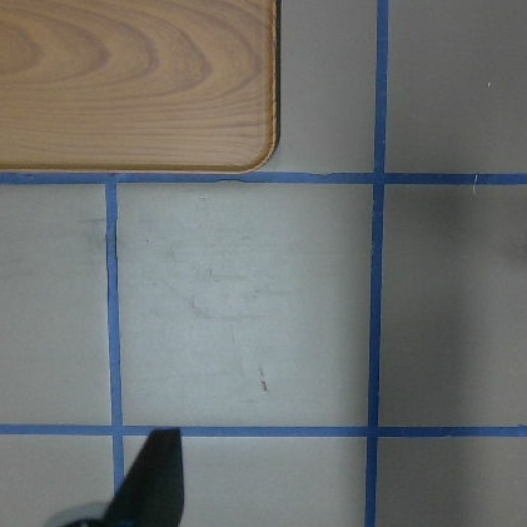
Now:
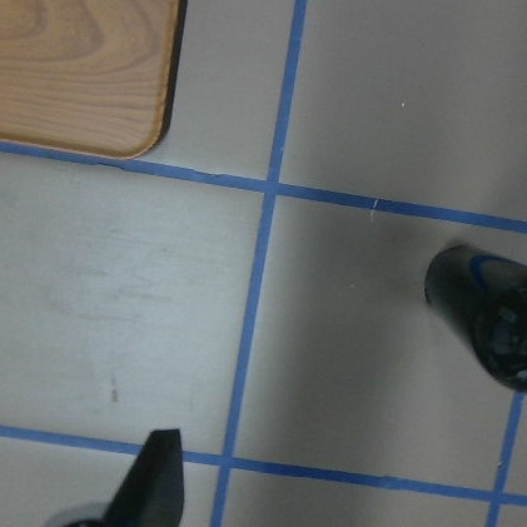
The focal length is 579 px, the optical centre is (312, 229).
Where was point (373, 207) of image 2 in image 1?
[474, 182]
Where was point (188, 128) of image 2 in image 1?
[297, 135]
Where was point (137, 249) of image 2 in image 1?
[266, 252]
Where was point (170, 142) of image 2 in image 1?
[282, 151]
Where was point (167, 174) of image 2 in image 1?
[283, 180]
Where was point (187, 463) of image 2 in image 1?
[337, 438]
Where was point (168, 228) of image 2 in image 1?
[291, 228]
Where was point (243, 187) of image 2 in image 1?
[353, 181]
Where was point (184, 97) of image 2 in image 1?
[290, 108]
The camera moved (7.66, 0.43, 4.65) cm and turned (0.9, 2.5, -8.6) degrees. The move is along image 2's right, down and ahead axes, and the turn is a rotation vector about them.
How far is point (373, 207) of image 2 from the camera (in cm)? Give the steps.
Match in image 1: (474, 182)
Lens distortion: small
With the camera's turn undone = (474, 182) rotated by (-0.9, -2.5, 8.6) degrees = (451, 214)
Parallax in x = 451 − 373 = 78 px
Pixels from centre = 451 − 312 = 139 px
Depth = (focal length × move right − pixels from centre × move ahead) / parallax = (579 × 7.66 − 139 × 4.65) / 78 = (4435.14 − 646.35) / 78 = 3788.79 / 78 = 48.6 cm
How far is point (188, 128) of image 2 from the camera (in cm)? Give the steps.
Match in image 1: (297, 135)
Lens distortion: small
With the camera's turn undone = (297, 135) rotated by (-0.9, -2.5, 8.6) degrees = (285, 141)
Parallax in x = 285 − 188 = 97 px
Pixels from centre = 285 − 312 = -27 px
Depth = (focal length × move right − pixels from centre × move ahead) / parallax = (579 × 7.66 − (-27) × 4.65) / 97 = (4435.14 − (-125.55)) / 97 = 4560.69 / 97 = 47.0 cm
